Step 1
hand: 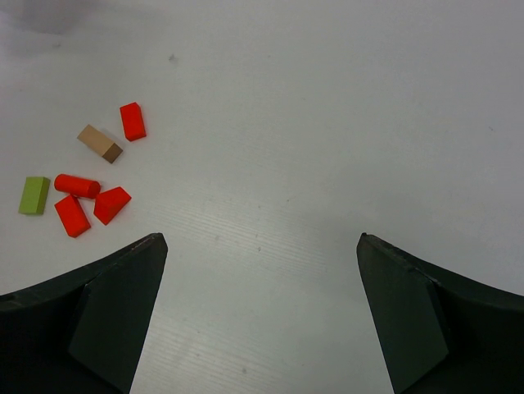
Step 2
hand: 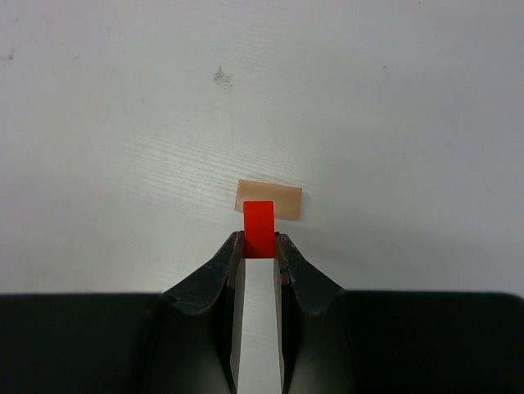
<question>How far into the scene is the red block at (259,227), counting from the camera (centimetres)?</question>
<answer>The red block at (259,227) lies at roughly 13.9 cm from the camera.</answer>
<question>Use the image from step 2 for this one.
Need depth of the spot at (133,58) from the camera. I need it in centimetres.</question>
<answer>The z-distance from the camera to the spot at (133,58) is 28.3 cm.</answer>
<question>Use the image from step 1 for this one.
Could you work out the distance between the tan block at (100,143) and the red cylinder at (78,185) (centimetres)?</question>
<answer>The distance separating the tan block at (100,143) and the red cylinder at (78,185) is roughly 6.0 cm.</answer>
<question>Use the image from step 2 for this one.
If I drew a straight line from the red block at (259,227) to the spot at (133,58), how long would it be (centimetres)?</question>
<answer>The spot at (133,58) lies at a distance from the red block at (259,227) of about 22.6 cm.</answer>
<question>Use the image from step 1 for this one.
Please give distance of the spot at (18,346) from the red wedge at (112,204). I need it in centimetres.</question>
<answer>The estimated distance from the red wedge at (112,204) to the spot at (18,346) is 35.9 cm.</answer>
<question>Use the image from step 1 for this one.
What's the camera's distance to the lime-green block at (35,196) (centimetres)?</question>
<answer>The lime-green block at (35,196) lies at roughly 41.5 cm from the camera.</answer>
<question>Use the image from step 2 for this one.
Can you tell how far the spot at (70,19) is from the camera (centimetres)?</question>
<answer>The spot at (70,19) has a depth from the camera of 28.7 cm.</answer>
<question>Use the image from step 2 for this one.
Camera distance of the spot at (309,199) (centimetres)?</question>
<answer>As far as I can tell, the spot at (309,199) is 27.1 cm from the camera.</answer>
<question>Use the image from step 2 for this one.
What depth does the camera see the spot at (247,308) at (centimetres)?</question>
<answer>The camera sees the spot at (247,308) at a depth of 26.8 cm.</answer>
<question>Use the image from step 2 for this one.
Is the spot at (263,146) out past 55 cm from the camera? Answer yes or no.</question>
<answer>no</answer>
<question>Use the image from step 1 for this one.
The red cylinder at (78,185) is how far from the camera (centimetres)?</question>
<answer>The red cylinder at (78,185) has a depth from the camera of 40.2 cm.</answer>
